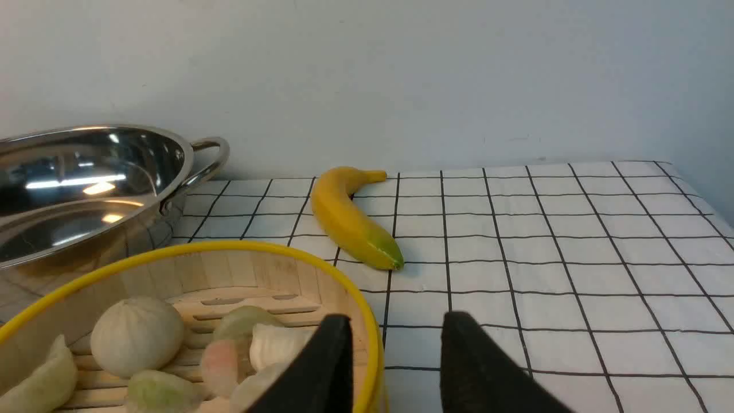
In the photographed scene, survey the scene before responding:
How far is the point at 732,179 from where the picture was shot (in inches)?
18.36

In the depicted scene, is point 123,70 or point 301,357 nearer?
point 301,357

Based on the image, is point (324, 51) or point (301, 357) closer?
point (301, 357)

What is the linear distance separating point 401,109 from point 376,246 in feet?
0.486

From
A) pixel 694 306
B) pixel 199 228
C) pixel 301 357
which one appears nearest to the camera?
pixel 301 357

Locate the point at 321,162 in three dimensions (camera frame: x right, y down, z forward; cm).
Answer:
(-4.1, -4.7, 47.9)

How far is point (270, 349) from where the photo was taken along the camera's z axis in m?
0.279

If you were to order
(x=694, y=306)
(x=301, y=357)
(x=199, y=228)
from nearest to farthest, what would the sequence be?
(x=301, y=357) < (x=694, y=306) < (x=199, y=228)

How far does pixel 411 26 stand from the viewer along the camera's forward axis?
15.96 inches

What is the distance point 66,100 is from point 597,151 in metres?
0.467

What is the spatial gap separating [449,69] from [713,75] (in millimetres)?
209

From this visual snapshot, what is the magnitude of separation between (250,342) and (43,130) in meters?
0.302

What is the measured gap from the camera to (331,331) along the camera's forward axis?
0.107 metres

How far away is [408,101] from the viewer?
0.440 m

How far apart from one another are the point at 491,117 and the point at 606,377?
23.9cm

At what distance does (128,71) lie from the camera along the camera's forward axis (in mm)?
439

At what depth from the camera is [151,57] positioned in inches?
16.94

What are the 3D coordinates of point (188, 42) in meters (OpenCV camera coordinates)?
(-0.143, -0.138, 0.422)

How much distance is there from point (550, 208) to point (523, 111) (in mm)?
90

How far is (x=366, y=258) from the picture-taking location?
1.176 feet

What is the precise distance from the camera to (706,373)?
10.60 inches

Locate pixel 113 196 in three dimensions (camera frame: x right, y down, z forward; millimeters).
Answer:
(-223, -14, 459)
